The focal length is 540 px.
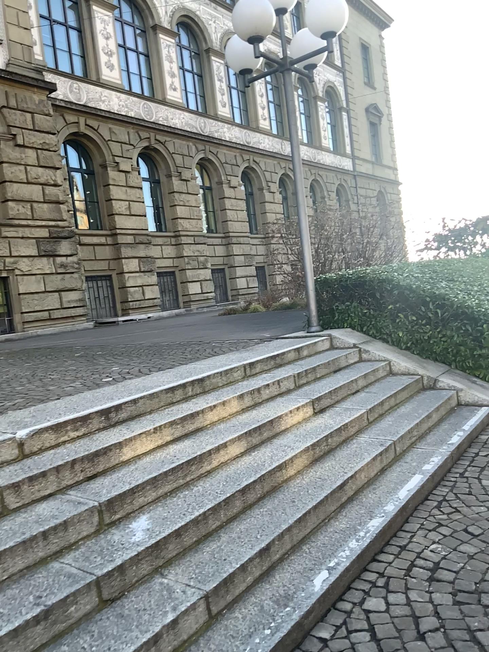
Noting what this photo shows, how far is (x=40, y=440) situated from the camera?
3236 mm

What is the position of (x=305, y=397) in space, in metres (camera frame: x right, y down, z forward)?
(0.54, 0.68, 4.68)

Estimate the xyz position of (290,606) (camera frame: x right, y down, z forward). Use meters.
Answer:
(0.21, 1.28, 2.41)

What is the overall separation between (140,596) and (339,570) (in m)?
0.97

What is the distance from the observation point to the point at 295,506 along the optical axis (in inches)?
124

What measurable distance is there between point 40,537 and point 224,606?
0.90 meters

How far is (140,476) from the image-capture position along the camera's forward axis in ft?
10.1

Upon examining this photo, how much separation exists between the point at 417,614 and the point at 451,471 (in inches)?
67.5

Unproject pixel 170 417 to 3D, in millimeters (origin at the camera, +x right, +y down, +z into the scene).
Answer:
(-507, 690, 3777)

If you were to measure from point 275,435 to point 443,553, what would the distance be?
4.69ft

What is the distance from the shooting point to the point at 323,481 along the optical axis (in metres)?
3.48

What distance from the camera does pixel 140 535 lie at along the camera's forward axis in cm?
263

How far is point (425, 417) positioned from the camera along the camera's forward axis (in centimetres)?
475

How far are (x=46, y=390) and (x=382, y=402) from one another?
2.95m

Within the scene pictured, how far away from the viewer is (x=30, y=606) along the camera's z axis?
6.91ft

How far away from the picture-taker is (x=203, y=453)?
3.52 meters

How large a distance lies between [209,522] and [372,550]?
90 centimetres

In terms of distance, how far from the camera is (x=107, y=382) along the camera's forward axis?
4680 millimetres
